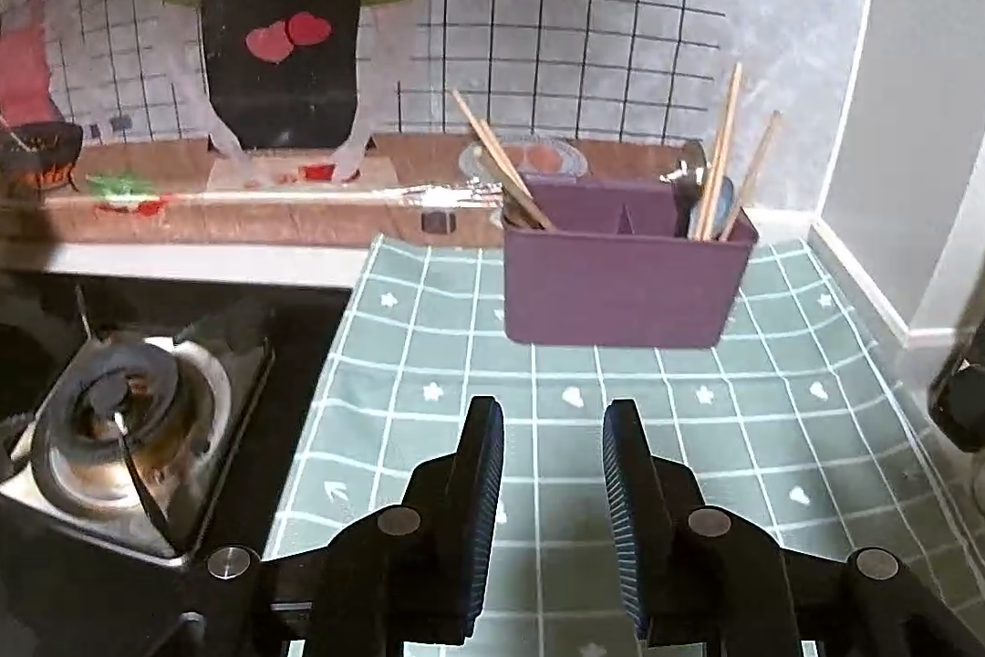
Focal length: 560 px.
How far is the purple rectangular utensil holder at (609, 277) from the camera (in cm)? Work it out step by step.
Real size ≈ 17.8 cm
Opposite edges: (504, 259), (744, 267)
Apparent size = sqrt((744 - 504)^2 + (267 - 259)^2) = 240 px
Distance = focal length * real size / apparent size = 560 * 17.8 / 240 = 41.5 cm
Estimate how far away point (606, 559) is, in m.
0.286
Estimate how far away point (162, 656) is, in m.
0.045
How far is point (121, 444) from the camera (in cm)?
24.8
